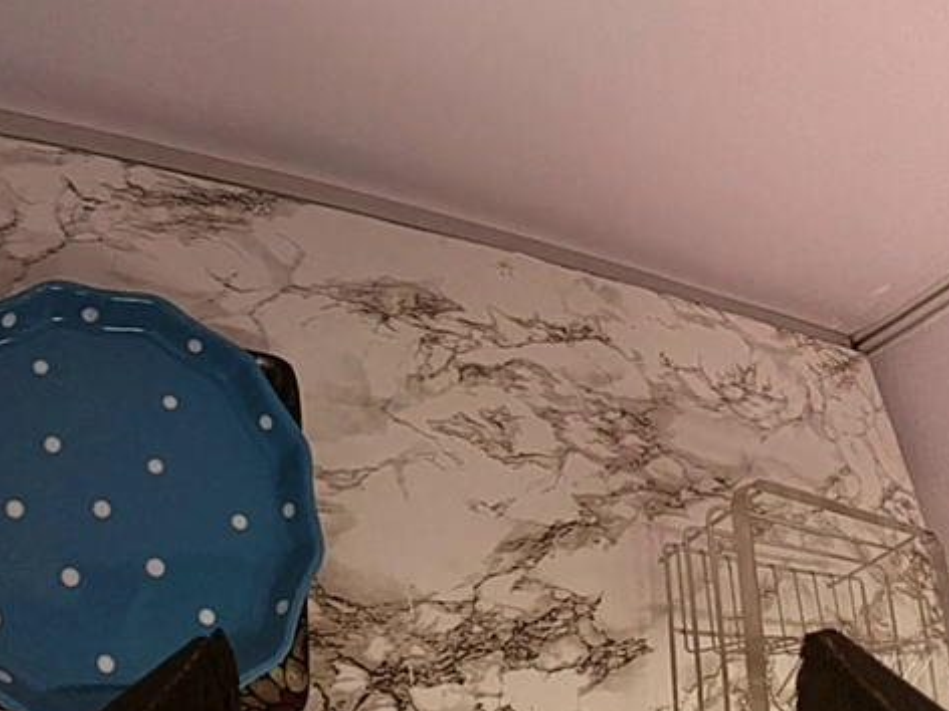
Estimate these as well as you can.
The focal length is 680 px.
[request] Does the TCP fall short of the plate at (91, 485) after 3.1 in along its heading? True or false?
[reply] true
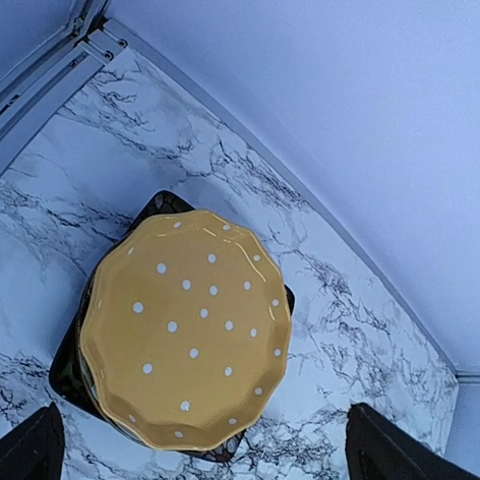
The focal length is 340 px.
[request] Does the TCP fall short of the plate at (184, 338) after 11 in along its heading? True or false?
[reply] false
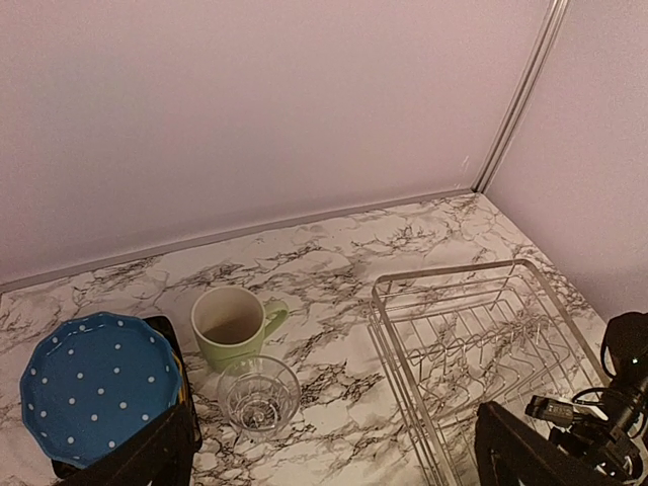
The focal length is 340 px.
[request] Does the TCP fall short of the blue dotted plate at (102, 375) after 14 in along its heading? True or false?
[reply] false
